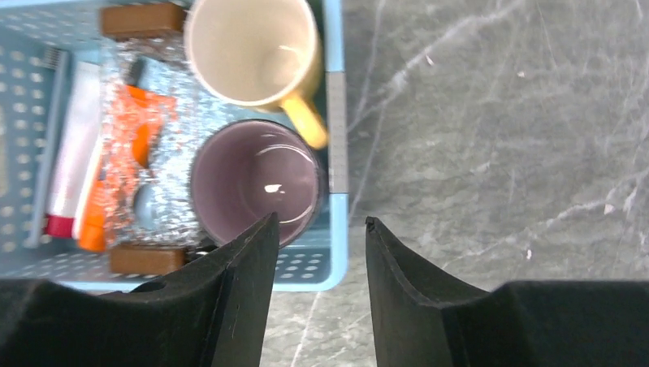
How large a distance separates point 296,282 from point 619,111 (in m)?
0.296

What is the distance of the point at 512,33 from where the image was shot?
0.290m

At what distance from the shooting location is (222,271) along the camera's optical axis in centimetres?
8.6

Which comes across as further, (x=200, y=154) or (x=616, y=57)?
(x=616, y=57)

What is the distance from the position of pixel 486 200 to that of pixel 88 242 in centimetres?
34.8

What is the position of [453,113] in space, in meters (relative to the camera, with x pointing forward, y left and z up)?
(0.299, -0.111, 0.061)

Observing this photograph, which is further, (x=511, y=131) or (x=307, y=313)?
(x=307, y=313)

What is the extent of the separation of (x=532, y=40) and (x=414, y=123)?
0.119 meters

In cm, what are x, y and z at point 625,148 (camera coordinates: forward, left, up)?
(28.3, -25.0, 2.9)

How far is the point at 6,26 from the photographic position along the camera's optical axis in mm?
287

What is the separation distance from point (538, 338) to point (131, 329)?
49 mm

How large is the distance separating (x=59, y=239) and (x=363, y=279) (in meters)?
0.280

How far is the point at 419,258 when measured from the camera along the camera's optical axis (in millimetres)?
95

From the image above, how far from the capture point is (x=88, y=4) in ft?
0.827

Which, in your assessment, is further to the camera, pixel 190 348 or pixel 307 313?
pixel 307 313

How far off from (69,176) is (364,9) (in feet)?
0.987

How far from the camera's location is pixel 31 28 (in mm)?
291

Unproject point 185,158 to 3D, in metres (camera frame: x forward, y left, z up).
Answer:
(0.332, 0.130, 0.023)

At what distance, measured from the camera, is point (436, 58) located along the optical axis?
299 mm

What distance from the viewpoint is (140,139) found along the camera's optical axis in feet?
1.053

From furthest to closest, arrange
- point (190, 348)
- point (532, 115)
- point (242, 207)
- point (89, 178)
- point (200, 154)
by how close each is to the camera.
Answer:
1. point (89, 178)
2. point (532, 115)
3. point (242, 207)
4. point (200, 154)
5. point (190, 348)

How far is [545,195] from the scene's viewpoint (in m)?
0.293

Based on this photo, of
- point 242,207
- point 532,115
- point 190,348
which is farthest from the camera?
point 532,115
